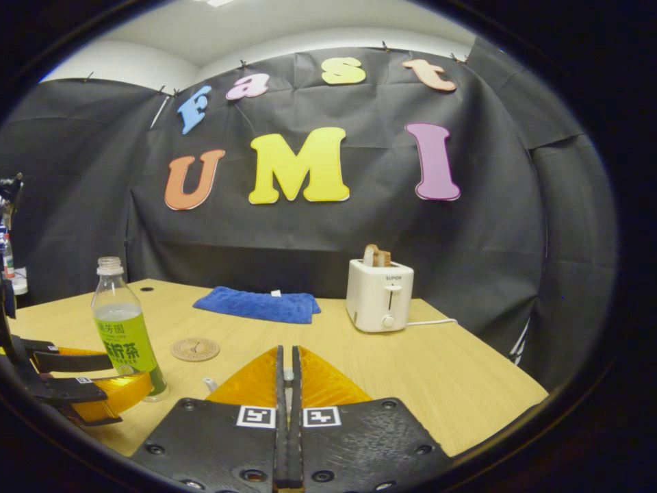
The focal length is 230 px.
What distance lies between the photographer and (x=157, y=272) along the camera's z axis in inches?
30.58

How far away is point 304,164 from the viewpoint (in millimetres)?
709

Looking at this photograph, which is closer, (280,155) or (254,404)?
(254,404)

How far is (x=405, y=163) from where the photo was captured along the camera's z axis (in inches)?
24.55

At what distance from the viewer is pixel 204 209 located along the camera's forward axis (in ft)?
2.471

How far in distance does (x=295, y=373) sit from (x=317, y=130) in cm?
82.4

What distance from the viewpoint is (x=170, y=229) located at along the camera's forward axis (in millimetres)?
760

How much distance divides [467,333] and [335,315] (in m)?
0.359

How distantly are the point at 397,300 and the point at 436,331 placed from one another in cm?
14.5

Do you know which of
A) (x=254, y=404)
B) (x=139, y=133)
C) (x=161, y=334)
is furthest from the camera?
(x=139, y=133)

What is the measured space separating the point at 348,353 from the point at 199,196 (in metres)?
0.836

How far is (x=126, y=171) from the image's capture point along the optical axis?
2.386 ft

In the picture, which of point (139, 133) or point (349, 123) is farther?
point (139, 133)

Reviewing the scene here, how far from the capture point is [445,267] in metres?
0.634

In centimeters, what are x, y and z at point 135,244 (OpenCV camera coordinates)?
(-96.5, -2.3, 77.6)

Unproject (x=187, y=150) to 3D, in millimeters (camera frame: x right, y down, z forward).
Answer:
(-653, -541, 793)

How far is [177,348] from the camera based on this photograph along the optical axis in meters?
0.277

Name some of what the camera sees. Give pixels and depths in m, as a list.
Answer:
- coaster (194, 349): 0.292 m
- blue cloth (257, 305): 0.558 m
